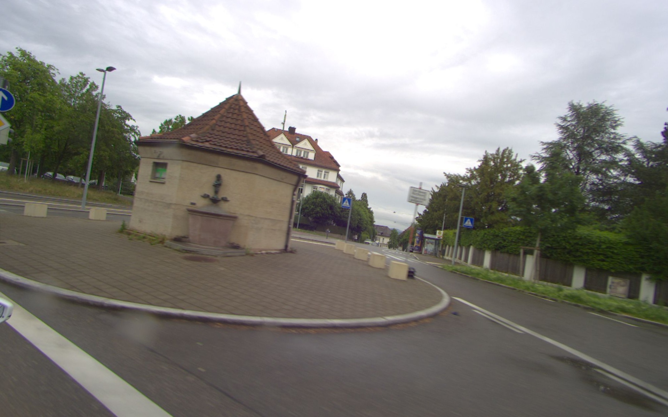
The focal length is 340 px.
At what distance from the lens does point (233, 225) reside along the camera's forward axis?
31.0ft

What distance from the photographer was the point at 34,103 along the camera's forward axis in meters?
30.5

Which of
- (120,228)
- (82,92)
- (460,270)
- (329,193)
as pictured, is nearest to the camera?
(120,228)

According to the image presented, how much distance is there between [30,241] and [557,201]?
1882cm

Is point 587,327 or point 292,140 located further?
point 292,140

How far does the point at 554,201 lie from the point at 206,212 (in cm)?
1525

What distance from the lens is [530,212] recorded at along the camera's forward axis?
1705cm

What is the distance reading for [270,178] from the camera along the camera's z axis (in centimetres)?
1015

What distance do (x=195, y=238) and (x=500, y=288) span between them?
39.2 ft

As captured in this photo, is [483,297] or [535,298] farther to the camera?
[535,298]

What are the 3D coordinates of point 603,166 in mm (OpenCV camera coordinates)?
(21646, -4020, 27704)

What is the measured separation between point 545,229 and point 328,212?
41706 millimetres

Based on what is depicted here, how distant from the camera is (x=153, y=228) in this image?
9.54m

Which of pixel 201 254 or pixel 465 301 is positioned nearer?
pixel 201 254

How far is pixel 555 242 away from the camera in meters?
19.4

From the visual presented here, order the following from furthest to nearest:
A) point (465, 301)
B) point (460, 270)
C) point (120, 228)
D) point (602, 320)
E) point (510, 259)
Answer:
1. point (510, 259)
2. point (460, 270)
3. point (120, 228)
4. point (602, 320)
5. point (465, 301)

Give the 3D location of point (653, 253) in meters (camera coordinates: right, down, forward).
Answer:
(15.39, 1.67, 16.60)

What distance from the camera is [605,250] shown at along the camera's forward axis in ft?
58.3

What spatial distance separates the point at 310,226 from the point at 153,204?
156 feet

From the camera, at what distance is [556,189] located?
15.9 meters

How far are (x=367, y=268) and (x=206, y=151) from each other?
581cm

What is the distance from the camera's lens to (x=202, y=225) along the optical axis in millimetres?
8691

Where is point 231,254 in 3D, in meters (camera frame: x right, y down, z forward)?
(-2.61, 0.90, 8.64)
